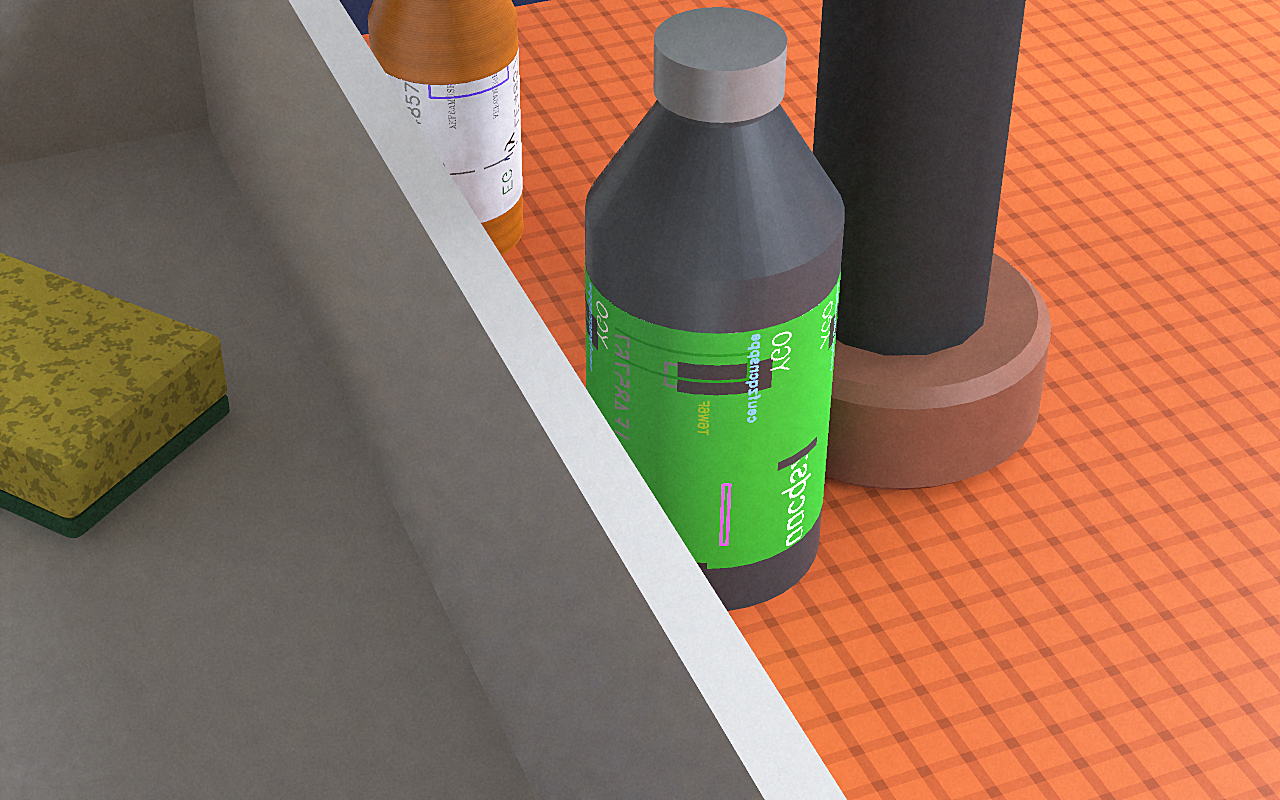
Query: Give me the range from the camera to the spot at <669, 508>. Measure in millimetres.
Result: 533 millimetres.
Query: From the camera's point of view, is the spot at <1036, 507> or the bottle @ <719, 303> farther away?
Result: The spot at <1036, 507>.
Query: Check whether the distance from the camera to the spot at <307, 635> is below 1000 millimetres. (yes/no)
Result: Yes.
Query: How far are the bottle @ <719, 303> and the spot at <669, 508> from each other in millimetres?
Result: 64 millimetres.
